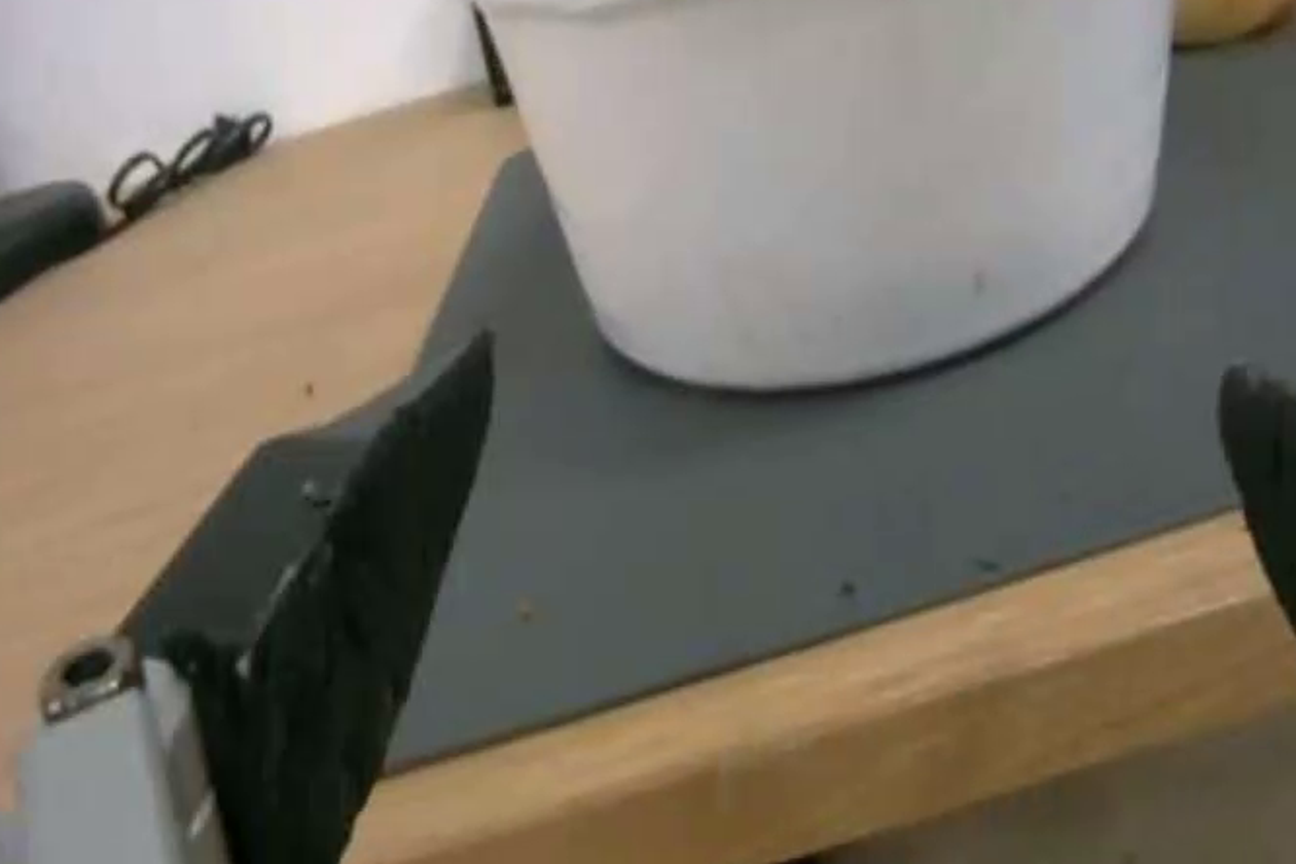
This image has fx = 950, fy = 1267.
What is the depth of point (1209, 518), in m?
0.186
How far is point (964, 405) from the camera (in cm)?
23.5
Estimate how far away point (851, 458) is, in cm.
23.0
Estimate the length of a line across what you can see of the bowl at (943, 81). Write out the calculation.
Real size ≈ 17.0 cm
Edge pixels: (553, 201), (1171, 11)
Apparent size = √((1171 − 553)² + (201 − 11)²) = 647 px
